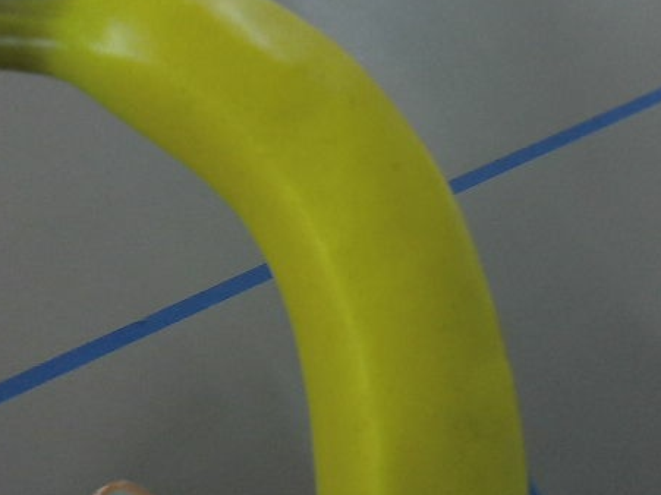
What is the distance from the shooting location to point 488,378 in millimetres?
110

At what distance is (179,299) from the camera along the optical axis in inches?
14.81

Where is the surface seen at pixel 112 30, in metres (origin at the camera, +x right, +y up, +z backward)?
(-0.040, 0.040, -0.126)

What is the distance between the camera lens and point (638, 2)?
1.774 feet

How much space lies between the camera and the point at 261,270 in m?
0.391

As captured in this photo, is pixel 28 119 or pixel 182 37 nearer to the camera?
pixel 182 37

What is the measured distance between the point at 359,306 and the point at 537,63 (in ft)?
1.429

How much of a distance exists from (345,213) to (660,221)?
405mm

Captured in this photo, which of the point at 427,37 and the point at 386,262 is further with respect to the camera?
the point at 427,37

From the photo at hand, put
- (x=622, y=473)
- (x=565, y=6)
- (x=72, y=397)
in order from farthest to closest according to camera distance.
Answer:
(x=565, y=6), (x=622, y=473), (x=72, y=397)

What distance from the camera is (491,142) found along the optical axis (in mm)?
456

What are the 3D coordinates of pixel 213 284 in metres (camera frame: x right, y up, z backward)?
(-0.065, -0.021, -0.382)

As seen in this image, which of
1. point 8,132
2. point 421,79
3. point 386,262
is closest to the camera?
point 386,262

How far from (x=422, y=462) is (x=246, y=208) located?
5.3 centimetres

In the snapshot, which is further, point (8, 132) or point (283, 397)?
point (8, 132)

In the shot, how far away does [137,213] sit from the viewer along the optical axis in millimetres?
393

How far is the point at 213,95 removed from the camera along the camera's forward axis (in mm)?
118

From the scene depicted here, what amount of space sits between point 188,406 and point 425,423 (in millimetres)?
268

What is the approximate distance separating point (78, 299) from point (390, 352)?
0.973 feet

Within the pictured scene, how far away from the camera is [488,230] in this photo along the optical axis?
426 mm

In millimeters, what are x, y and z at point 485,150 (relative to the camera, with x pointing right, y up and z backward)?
(104, 66, -452)

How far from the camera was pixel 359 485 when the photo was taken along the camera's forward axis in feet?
0.360

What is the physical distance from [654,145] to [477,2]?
16.9 centimetres
